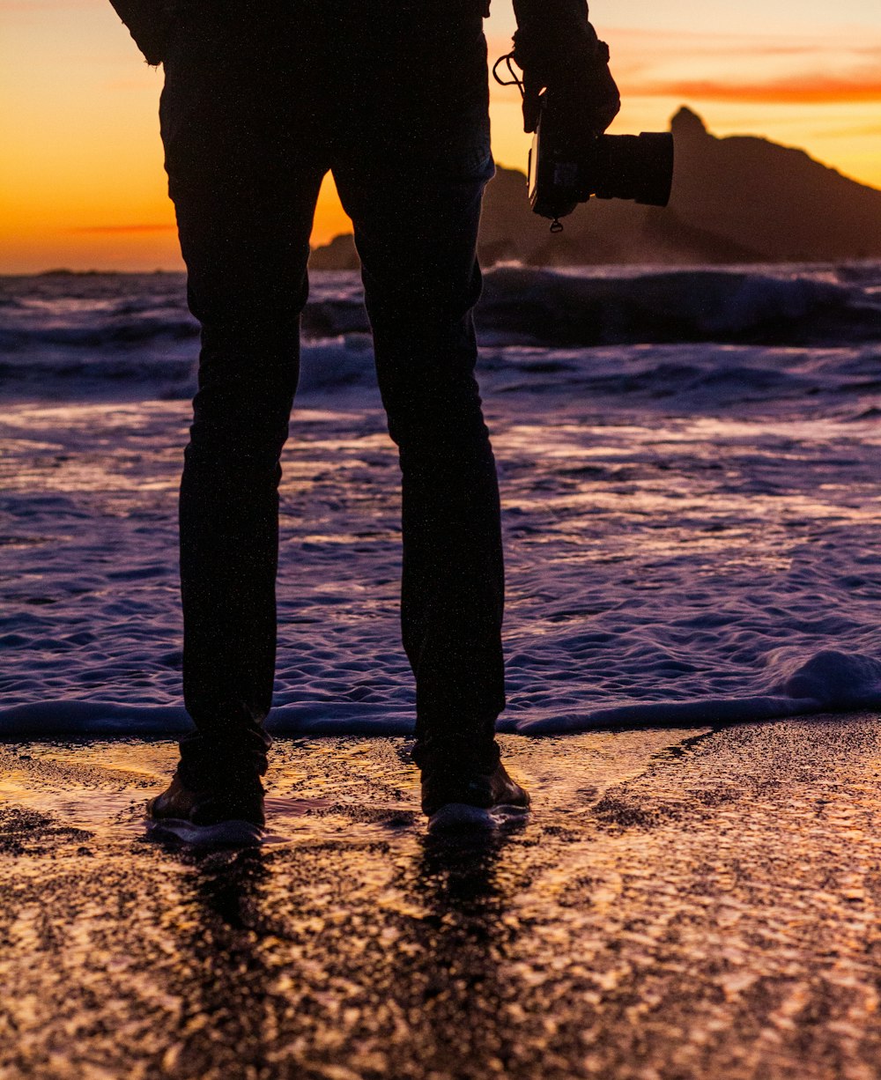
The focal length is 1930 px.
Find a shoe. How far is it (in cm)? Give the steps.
Position in the image: (210, 813)
Edge pixels: (147, 813), (263, 813)
Size in pixels = 263 - 147 = 116 px
Real size ~ 14.0 cm
Distance from the camera = focal length * real size / size in pixels = 1930 * 14.0 / 116 = 232.9 cm
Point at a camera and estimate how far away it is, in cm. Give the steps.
Position in the image: (594, 166)
Edge pixels: (529, 162), (671, 170)
Size in pixels = sqrt((671 - 529)**2 + (170 - 162)**2) = 142 px
Real size ~ 17.6 cm
Distance from the camera = focal length * real size / size in pixels = 1930 * 17.6 / 142 = 239.2 cm
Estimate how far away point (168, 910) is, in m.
2.047
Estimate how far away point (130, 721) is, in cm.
306.1
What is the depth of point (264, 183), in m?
2.269
